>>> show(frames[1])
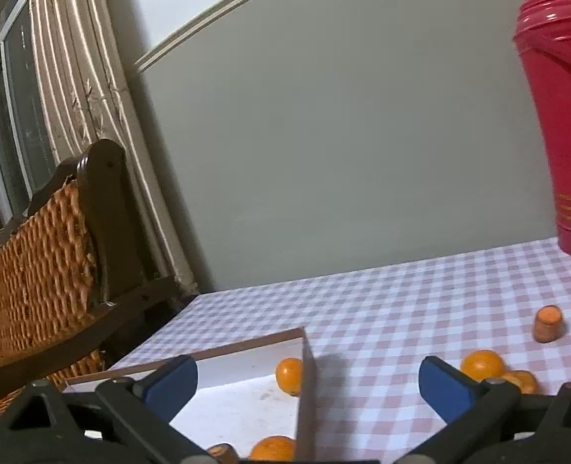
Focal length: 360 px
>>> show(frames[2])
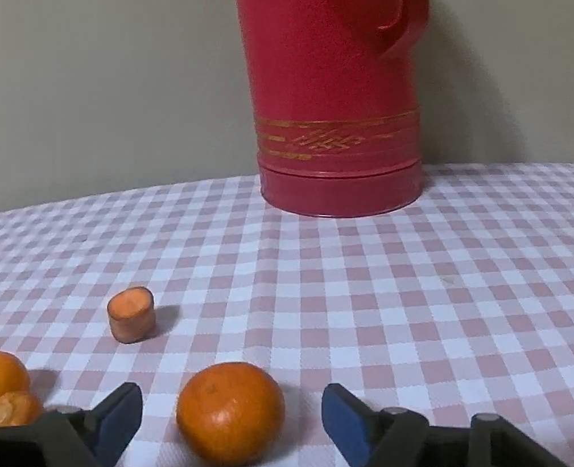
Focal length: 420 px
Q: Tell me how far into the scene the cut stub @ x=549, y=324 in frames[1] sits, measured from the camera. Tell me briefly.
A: Roughly 237 millimeters.
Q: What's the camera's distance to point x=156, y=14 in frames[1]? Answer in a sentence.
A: I'd say 721 millimeters.
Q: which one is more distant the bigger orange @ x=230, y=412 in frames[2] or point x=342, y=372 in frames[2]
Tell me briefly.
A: Point x=342, y=372 in frames[2].
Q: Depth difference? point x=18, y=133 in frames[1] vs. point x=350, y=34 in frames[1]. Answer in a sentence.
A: Depth difference is 777 millimeters.
